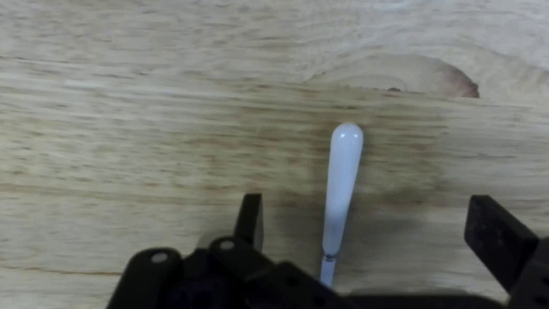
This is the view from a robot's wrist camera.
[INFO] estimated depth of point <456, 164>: 17.0 cm
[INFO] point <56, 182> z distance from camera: 17.6 cm
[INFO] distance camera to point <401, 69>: 16.1 cm
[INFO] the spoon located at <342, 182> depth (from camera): 16.6 cm
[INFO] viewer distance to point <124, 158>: 17.3 cm
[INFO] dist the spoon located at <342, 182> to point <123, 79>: 10.3 cm
